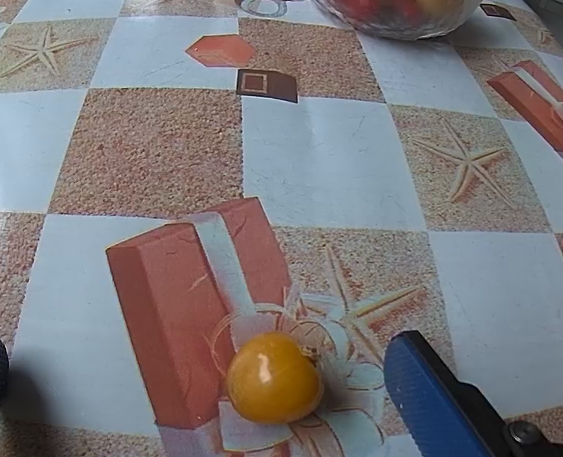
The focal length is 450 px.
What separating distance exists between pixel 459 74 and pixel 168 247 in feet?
0.580

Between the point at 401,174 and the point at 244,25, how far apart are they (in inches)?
4.51

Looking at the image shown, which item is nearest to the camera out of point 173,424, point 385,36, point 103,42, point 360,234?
point 173,424

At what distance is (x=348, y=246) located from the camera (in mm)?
141

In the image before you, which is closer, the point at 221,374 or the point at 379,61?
the point at 221,374

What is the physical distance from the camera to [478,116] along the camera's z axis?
194mm

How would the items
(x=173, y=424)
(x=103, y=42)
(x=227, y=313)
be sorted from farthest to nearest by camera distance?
(x=103, y=42)
(x=227, y=313)
(x=173, y=424)

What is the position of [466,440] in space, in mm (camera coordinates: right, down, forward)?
(37, 39, 73)

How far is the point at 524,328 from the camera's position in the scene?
0.132 m

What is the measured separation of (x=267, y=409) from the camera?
0.309ft

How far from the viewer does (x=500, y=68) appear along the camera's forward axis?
226 millimetres

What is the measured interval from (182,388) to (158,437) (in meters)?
0.014

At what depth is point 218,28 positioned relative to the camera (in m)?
0.208

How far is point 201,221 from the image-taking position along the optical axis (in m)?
0.139

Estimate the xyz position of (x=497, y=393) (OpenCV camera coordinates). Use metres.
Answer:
(0.068, 0.049, 0.119)

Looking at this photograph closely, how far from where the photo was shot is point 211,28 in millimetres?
207

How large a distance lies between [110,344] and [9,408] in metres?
0.034

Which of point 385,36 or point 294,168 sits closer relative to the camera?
point 294,168

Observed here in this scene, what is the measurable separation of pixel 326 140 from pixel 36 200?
0.353ft

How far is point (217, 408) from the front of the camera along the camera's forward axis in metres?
0.106

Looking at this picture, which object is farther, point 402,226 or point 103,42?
point 103,42

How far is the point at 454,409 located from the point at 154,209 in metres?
0.104

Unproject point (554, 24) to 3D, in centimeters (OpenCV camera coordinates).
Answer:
(136.2, -92.7, 168.9)
